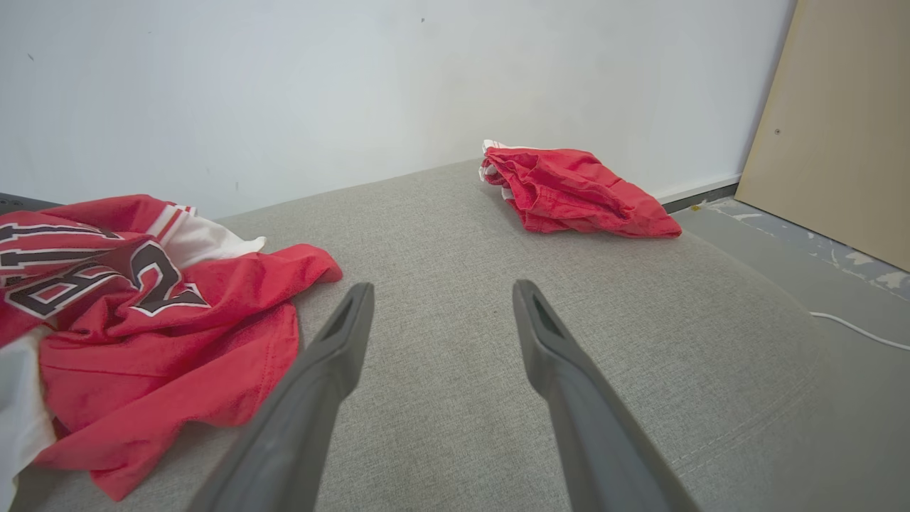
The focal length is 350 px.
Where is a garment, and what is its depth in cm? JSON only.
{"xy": [564, 193], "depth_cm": 30.9}
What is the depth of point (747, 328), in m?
0.238
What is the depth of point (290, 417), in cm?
6.3
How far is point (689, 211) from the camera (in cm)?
96.4
